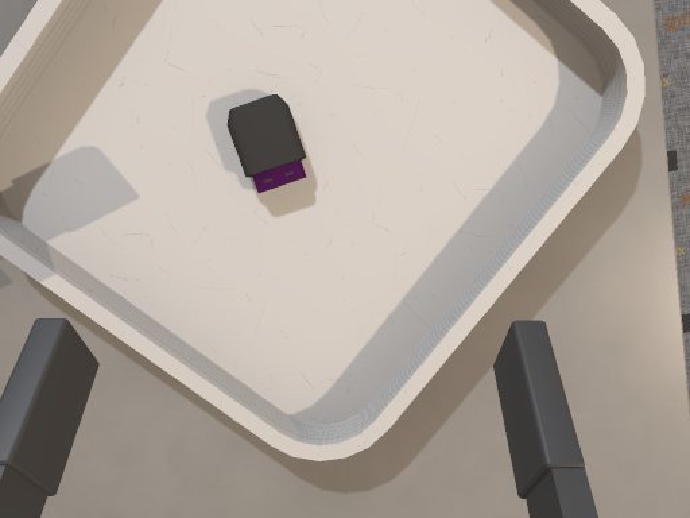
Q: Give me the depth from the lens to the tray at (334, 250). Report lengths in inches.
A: I'd estimate 10.4 inches.
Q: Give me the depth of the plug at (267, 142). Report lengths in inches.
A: I'd estimate 9.5 inches.
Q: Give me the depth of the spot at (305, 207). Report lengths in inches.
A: I'd estimate 10.3 inches.
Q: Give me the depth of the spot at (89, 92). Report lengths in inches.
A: I'd estimate 9.9 inches.
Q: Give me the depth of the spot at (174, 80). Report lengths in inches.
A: I'd estimate 9.9 inches.
